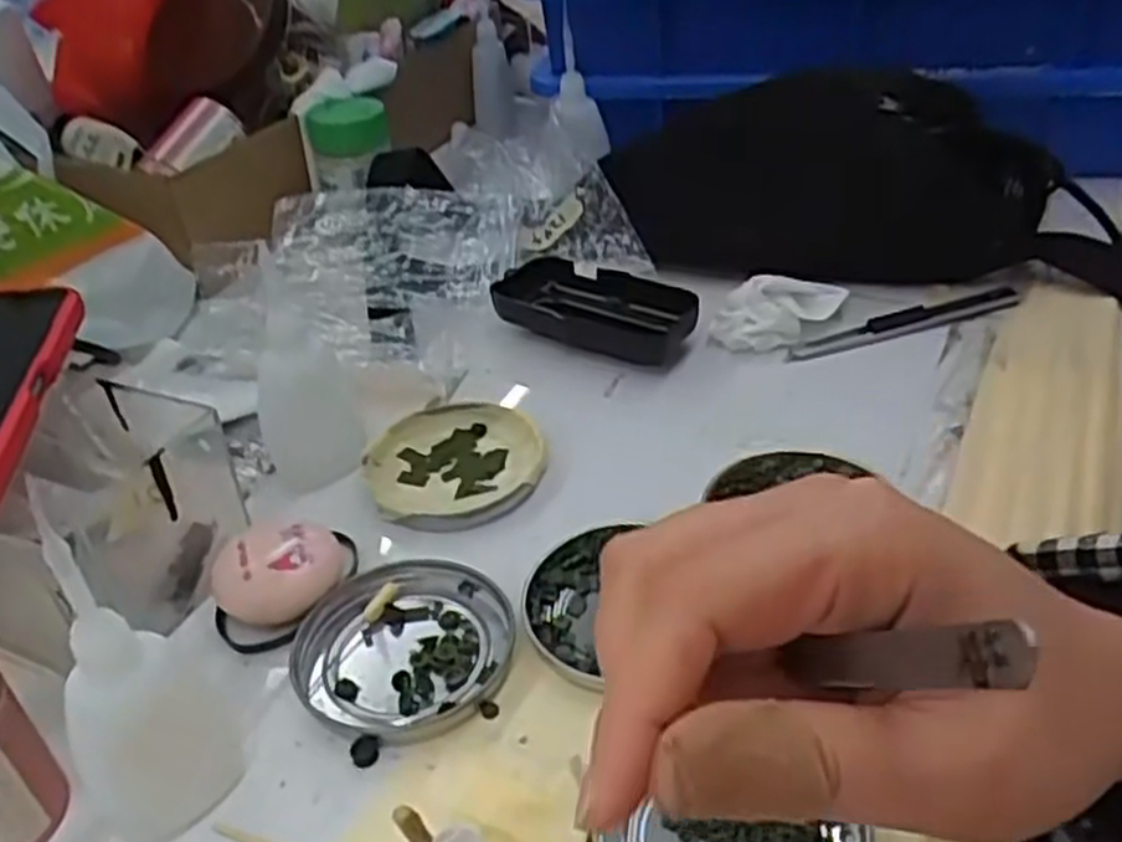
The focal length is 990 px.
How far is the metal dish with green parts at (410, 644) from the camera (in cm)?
36.4
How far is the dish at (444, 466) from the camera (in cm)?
45.1
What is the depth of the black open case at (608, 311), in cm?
53.4
